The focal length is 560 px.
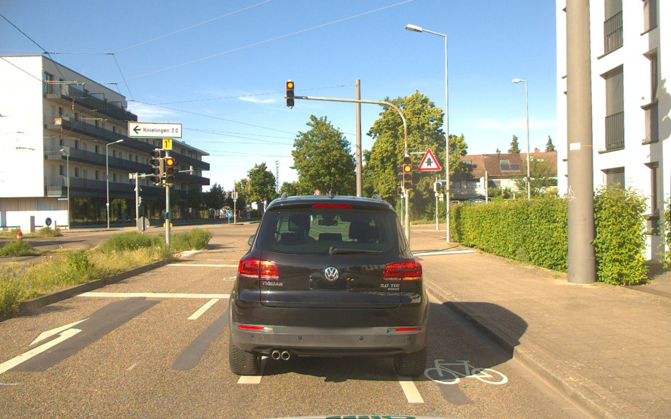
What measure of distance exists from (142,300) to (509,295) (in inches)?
243

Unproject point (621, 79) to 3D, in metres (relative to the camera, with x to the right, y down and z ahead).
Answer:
(8.43, -3.64, 16.95)

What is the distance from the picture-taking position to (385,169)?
52.2 m

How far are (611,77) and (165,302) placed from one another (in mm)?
14918

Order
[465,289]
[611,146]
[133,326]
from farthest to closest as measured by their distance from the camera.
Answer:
[611,146], [465,289], [133,326]

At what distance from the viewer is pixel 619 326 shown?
22.5 ft

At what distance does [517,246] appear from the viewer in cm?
1531

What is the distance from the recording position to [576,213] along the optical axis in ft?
35.5

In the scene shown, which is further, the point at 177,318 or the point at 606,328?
the point at 177,318

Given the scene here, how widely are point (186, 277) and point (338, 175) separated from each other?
55.2 metres

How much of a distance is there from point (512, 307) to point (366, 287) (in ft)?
14.6

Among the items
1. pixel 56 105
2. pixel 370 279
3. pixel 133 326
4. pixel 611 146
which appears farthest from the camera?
pixel 56 105

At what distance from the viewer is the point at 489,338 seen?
7.06 meters

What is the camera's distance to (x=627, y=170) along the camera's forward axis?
1624 cm

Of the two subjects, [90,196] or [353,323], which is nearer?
[353,323]

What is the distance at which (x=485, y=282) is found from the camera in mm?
11230

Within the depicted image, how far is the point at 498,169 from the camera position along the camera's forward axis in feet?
239

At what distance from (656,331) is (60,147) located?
61.9m

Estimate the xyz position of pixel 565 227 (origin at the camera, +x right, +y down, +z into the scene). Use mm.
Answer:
(4946, 456, 12399)

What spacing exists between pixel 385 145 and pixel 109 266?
3751cm

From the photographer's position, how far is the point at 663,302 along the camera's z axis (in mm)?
8345

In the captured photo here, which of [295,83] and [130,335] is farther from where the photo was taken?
[295,83]

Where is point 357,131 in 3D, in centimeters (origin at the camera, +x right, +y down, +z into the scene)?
(150, -657, 5173)
